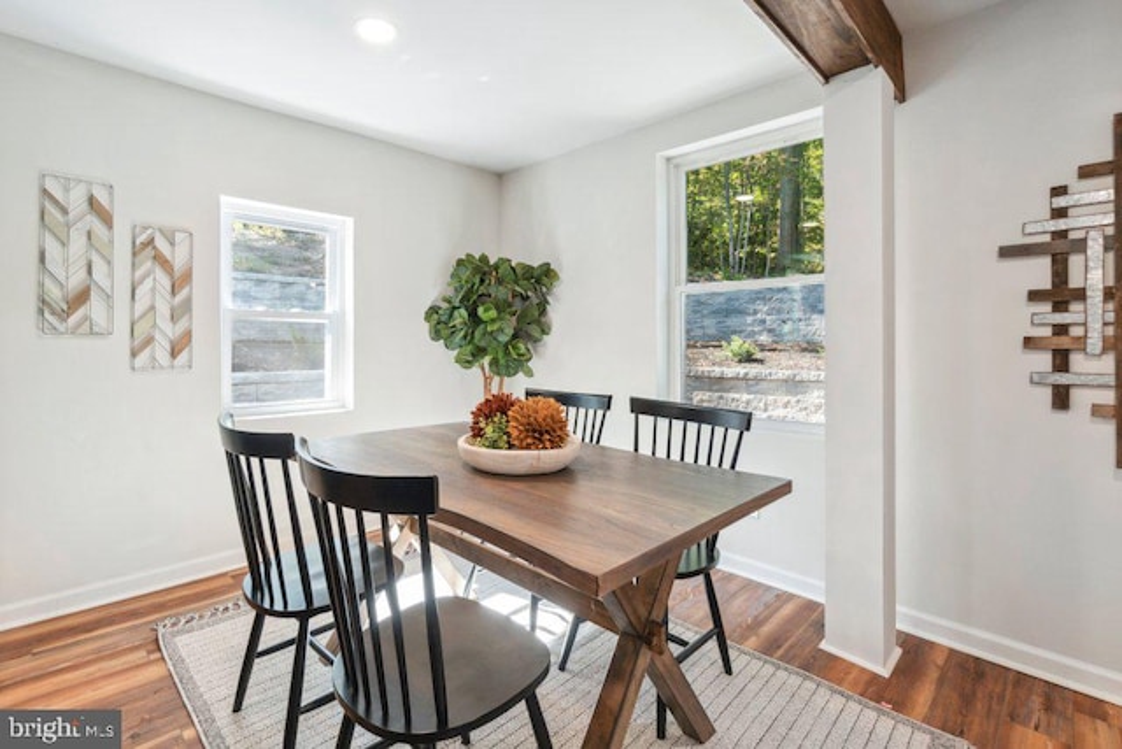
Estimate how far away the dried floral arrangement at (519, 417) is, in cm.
171.7
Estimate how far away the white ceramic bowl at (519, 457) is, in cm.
167.8
